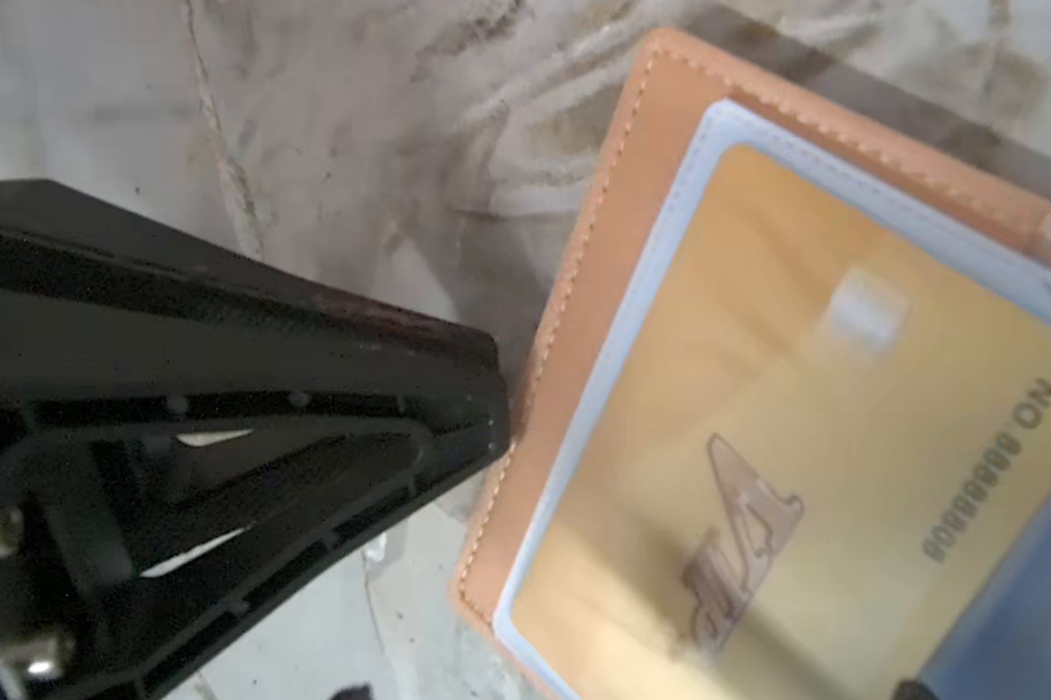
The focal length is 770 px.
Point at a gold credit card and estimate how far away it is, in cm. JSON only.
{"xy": [848, 420], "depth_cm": 9.9}
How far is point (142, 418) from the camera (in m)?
0.098
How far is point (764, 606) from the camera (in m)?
0.106
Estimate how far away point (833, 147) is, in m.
0.100
